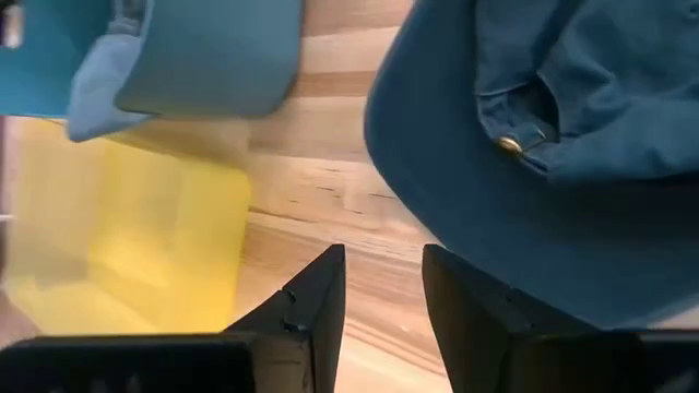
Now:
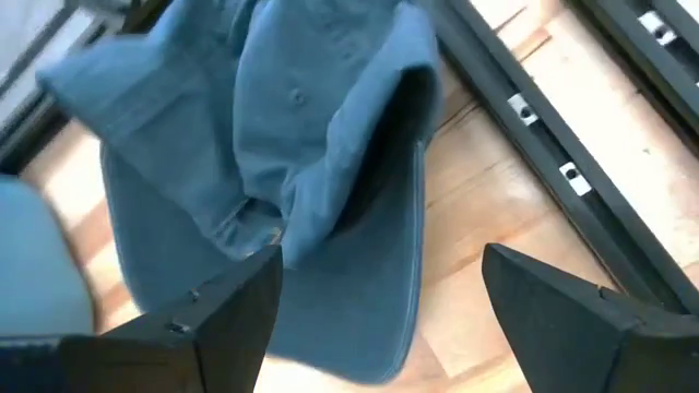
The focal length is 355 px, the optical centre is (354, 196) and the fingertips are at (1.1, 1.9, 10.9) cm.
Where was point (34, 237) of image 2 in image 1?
out of view
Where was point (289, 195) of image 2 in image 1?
[604, 113]
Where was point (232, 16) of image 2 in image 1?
out of view
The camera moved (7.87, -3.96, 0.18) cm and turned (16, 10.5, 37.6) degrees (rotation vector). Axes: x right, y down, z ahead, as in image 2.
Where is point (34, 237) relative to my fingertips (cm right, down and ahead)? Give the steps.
In image 1: out of view, so can't triangulate
Depth by eye ~ 24.1 cm
Right of the camera ~ -22.1 cm
Down from the camera ~ 2.8 cm
Offset = (right, down, depth) - fingertips = (-22.1, 2.8, 24.1) - (1.1, 1.9, 10.9) = (-23.2, 0.9, 13.2) cm
Would the fingertips close on that exact spot? no
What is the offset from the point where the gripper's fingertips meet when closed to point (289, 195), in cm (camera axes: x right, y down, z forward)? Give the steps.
In image 1: (604, 113)
Lens distortion: small
Without the rotation = (604, 113) rotated by (-16, -10.5, -37.6) degrees = (452, 115)
Parallax in x = 452 - 289 = 163 px
Pixels from centre = 452 - 354 = 98 px
Depth = (focal length * move right - pixels from centre * move ahead) / parallax = (355 * 7.87 - 98 * 0.18) / 163 = (2793.85 - 17.64) / 163 = 2776.21 / 163 = 17.0 cm
Right of the camera = (x - centre x) * depth / focal length = (289 - 354) * 17.0 / 355 = -3.1 cm
Down from the camera = (y - centre y) * depth / focal length = (195 - 196) * 17.0 / 355 = 0.0 cm
Offset = (right, down, depth) - fingertips = (-3.1, 0.0, 17.0) - (1.1, 1.9, 10.9) = (-4.2, -1.9, 6.1) cm
Would the fingertips close on that exact spot? no
